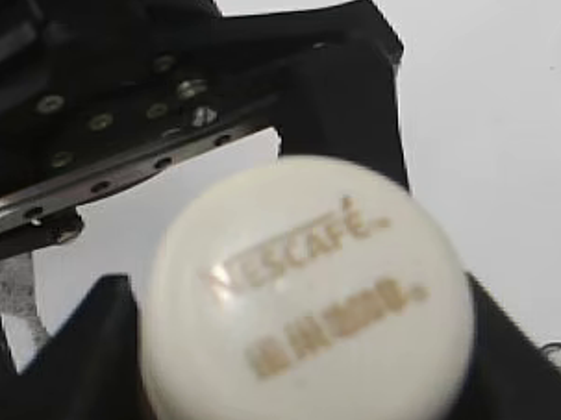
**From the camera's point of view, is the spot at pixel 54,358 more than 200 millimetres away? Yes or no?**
no

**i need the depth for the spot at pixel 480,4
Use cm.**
62.0 centimetres

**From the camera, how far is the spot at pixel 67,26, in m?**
0.164 metres

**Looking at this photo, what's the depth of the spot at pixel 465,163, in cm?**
55.2 centimetres

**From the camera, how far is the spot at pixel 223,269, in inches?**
3.5 inches

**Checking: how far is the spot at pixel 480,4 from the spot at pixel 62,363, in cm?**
57.2 centimetres

